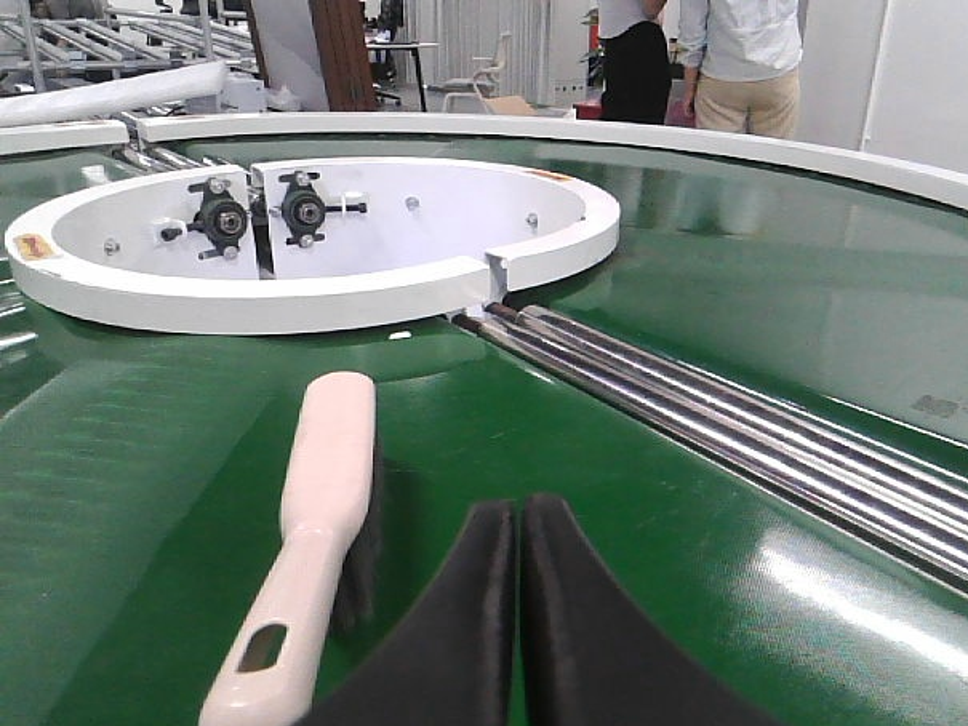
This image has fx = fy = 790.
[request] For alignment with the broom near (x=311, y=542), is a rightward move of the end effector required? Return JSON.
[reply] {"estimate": false}
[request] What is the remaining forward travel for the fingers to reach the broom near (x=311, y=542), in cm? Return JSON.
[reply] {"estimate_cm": 14.2}
